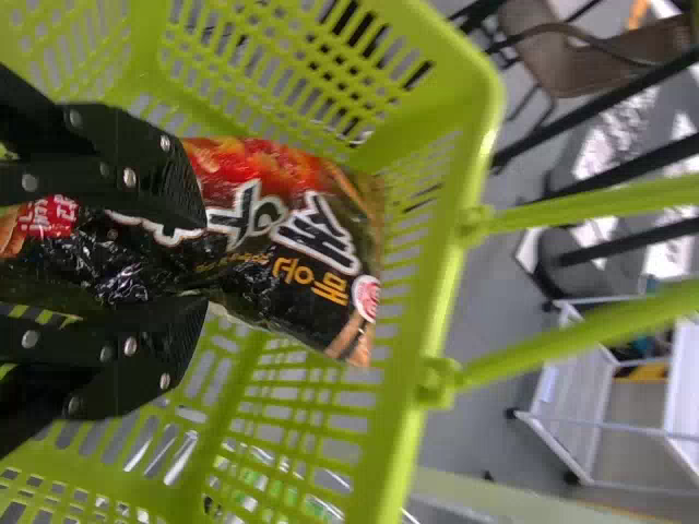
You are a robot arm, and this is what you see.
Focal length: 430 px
How much distance separates the camera from the spot at pixel <565, 413>? Round it. -> It's roughly 5 ft from the lens.
How much distance separates the camera from the spot at pixel <441, 439>? Round it. -> 5 ft, roughly.
Does the spot at pixel <540, 186> or the spot at pixel <637, 496> sit farther from the camera? -> I think the spot at pixel <540, 186>.
Say whether the spot at pixel <580, 225> sits closer to the lens than the spot at pixel <523, 471> does. Reply YES or NO. -> NO
What distance is there between the spot at pixel <637, 496> and the spot at pixel <565, 413>? Round it. -> roughly 1 ft
Tell me how far it is between the spot at pixel <540, 186> and the spot at pixel <441, 439>. Round it. -> 4 ft
